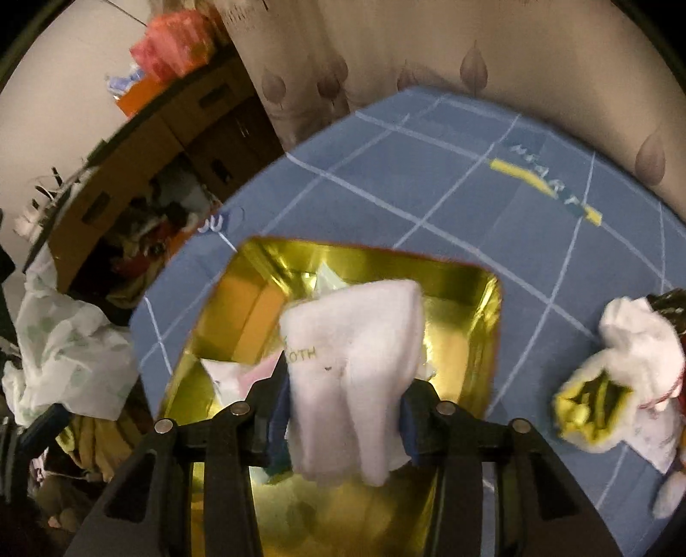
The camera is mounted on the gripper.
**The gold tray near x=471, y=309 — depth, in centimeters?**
16.1

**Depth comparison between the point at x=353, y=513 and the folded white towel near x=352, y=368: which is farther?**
point at x=353, y=513

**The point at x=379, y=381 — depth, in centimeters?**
8.7

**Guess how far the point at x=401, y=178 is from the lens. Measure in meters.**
0.246

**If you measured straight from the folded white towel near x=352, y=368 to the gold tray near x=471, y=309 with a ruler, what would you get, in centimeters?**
11.0

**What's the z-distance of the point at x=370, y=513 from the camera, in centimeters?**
11.6

